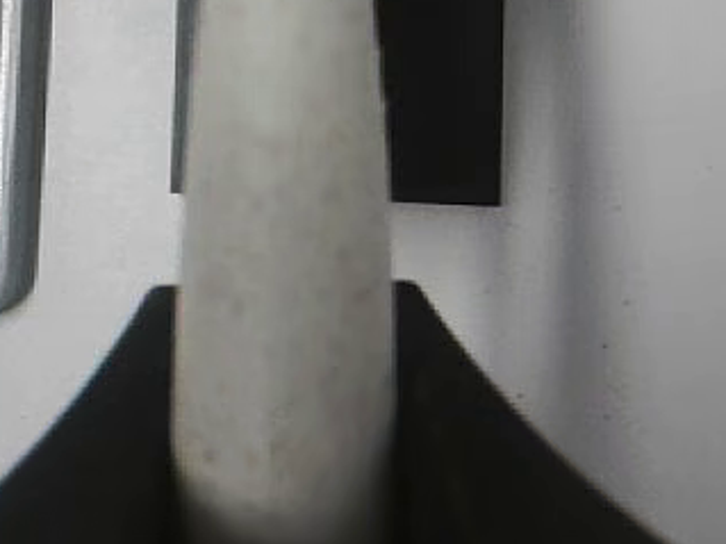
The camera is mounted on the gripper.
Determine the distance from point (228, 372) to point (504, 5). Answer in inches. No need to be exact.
8 inches or so.
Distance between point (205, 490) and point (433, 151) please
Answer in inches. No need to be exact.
Best guess: 7 inches.
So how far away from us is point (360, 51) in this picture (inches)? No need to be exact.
4 inches or so.
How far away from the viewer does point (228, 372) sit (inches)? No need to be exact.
Close to 3 inches.
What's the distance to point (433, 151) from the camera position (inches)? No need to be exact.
Close to 10 inches.
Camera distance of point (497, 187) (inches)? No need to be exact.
Close to 10 inches.
